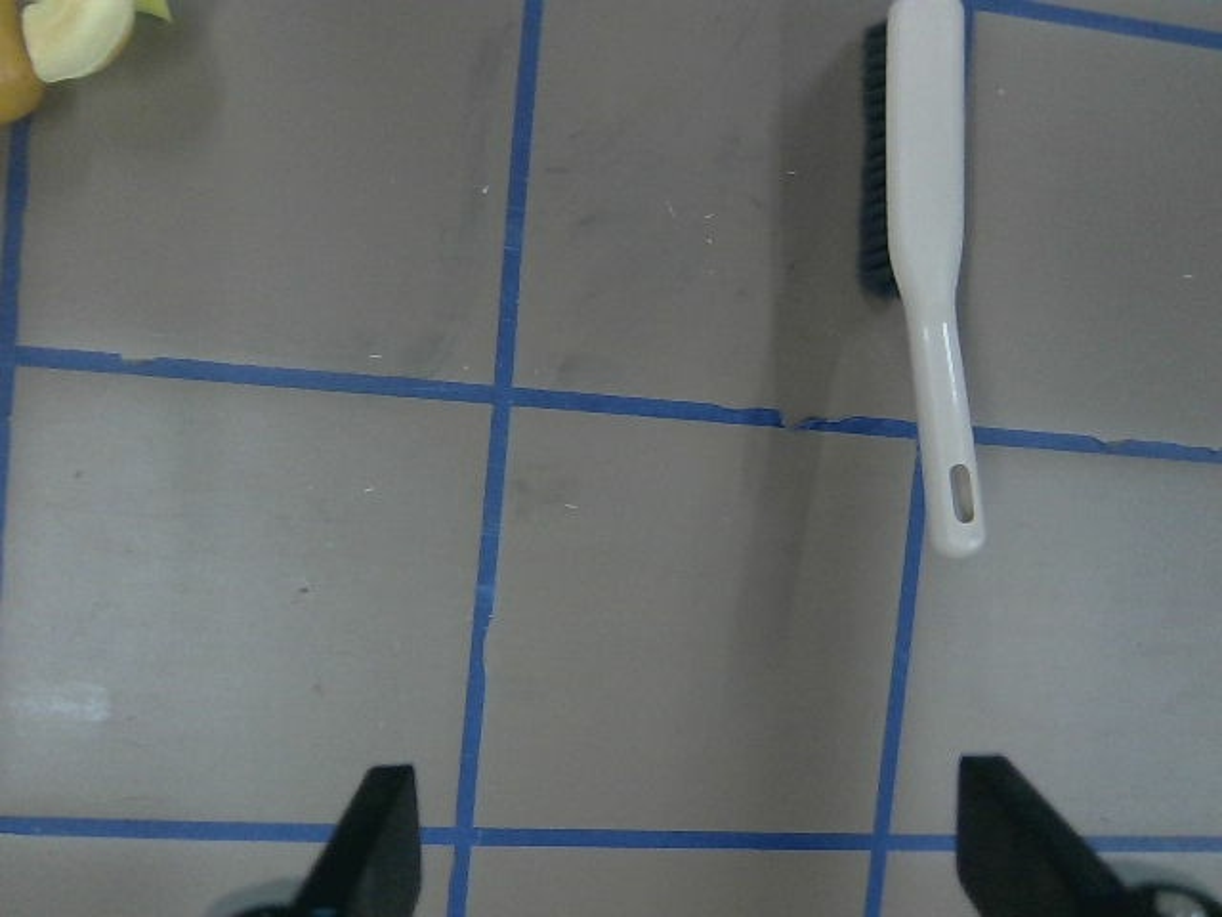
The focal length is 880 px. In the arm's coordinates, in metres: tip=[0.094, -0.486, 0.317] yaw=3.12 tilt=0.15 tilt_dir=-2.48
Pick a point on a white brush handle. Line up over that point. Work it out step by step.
White brush handle: at (927, 94)
Going straight down, the gripper lands at: (571, 568)
Error right in the picture ≈ 0.176 m
Error up in the picture ≈ 0.236 m
Picture right, in the arm's axes = (cos(yaw), sin(yaw)) = (cos(3.12), sin(3.12)) = (-1.000, 0.022)
Picture up, in the arm's axes = (-sin(yaw), cos(yaw)) = (-0.022, -1.000)
Move = error right × picture right + error up × picture up = 0.176 × (-1.000, 0.022) + 0.236 × (-0.022, -1.000) = (-0.181, -0.232) m
New position = tip + move = (0.094, -0.486) + (-0.181, -0.232) = (-0.087, -0.718) m
Length of the move = √((-0.181)² + (-0.232)²) = 0.294 m
Lined up to begin with (within 0.02 m)? 0.294 ≥ 0.02, so no
